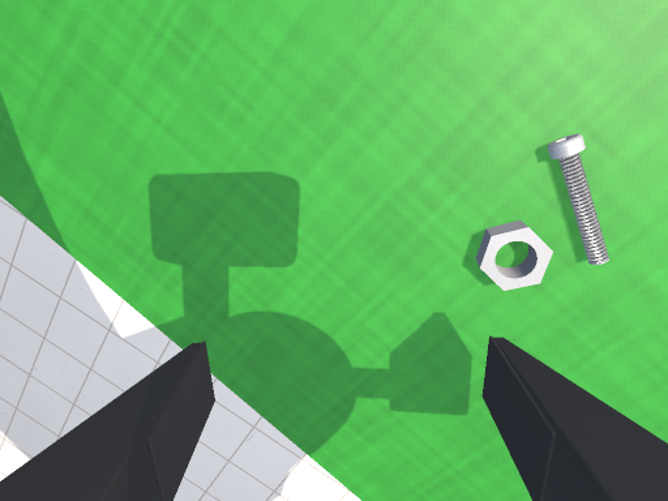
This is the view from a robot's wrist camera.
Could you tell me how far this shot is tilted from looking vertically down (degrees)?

21°

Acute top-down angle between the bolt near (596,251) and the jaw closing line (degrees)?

68°

